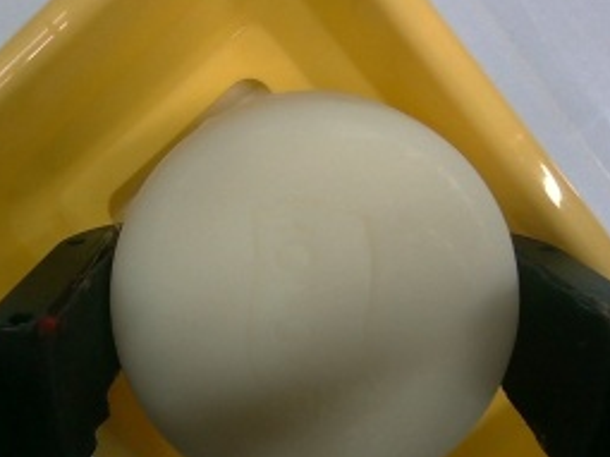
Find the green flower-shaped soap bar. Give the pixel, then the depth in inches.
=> There isn't a green flower-shaped soap bar in this view.
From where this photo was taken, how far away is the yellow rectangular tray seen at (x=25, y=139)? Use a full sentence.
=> The camera sees the yellow rectangular tray seen at (x=25, y=139) at a depth of 3.6 in.
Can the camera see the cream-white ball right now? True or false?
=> true
